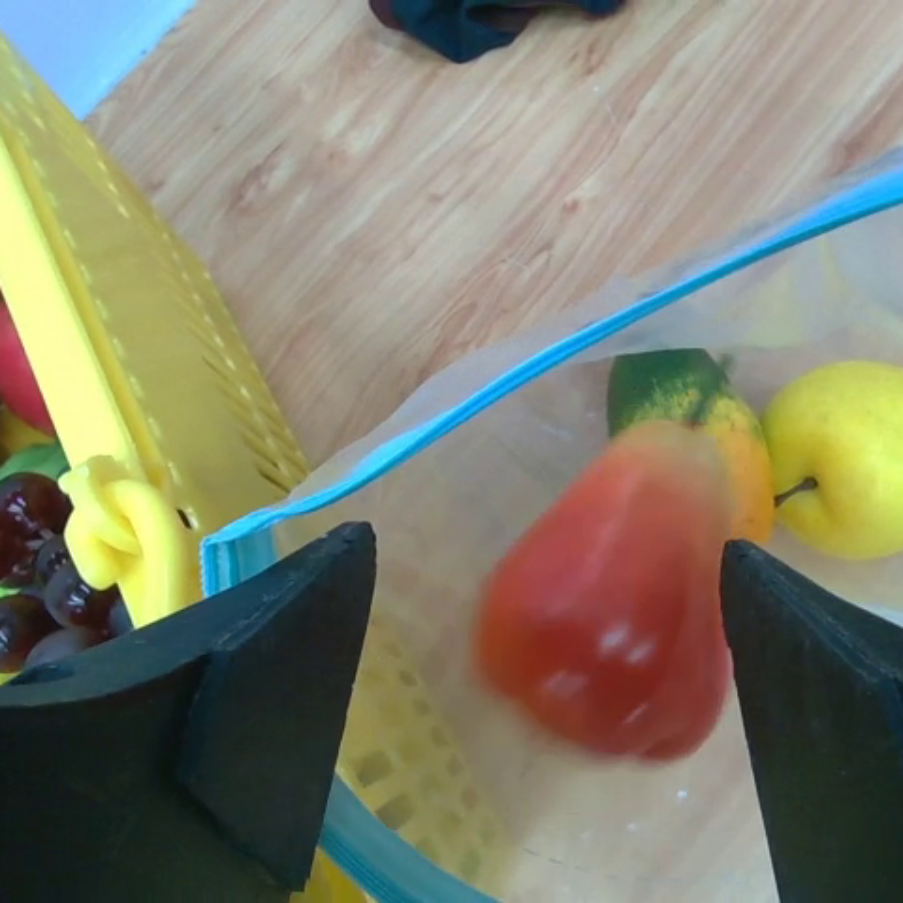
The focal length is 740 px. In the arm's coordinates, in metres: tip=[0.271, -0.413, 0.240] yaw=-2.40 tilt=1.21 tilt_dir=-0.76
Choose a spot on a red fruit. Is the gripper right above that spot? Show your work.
Red fruit: pixel (2, 356)
Going straight down, the gripper lands at: (625, 645)
Offset right in the picture ≈ -0.247 m
Offset up in the picture ≈ 0.102 m
Picture right, in the arm's axes = (cos(yaw), sin(yaw)) = (cos(-2.40), sin(-2.40)) = (-0.737, -0.675)
Picture up, in the arm's axes = (-sin(yaw), cos(yaw)) = (0.675, -0.737)
Move = offset right × picture right + offset up × picture up = -0.247 × (-0.737, -0.675) + 0.102 × (0.675, -0.737) = (0.251, 0.092) m
Goal = tip + move = (0.271, -0.413) + (0.251, 0.092) = (0.522, -0.321) m
Distance to move = √(0.251² + 0.092²) = 0.267 m
Lined up (within 0.02 m)? 0.267 ≥ 0.02, so no
